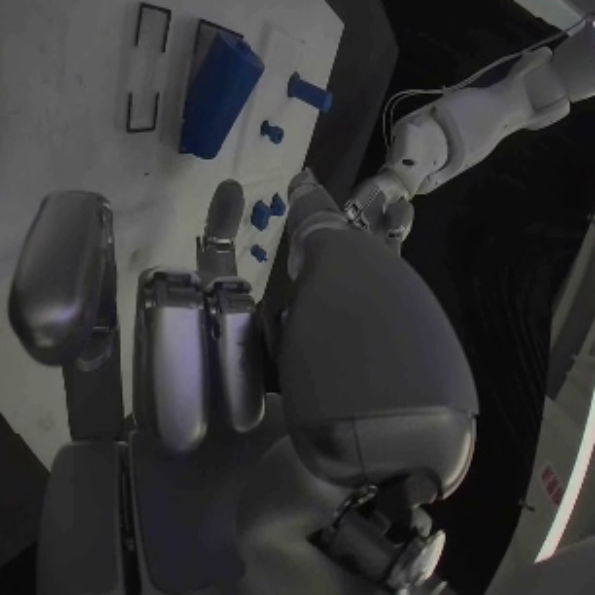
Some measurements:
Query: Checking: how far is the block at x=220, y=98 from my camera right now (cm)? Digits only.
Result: 12.6
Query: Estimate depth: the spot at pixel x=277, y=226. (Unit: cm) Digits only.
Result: 37.9
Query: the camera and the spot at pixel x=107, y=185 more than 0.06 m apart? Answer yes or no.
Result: Yes.
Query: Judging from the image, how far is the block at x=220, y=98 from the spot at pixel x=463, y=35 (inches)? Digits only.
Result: 56.1
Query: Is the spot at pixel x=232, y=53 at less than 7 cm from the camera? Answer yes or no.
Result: No.
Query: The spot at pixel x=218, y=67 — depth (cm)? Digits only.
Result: 11.6
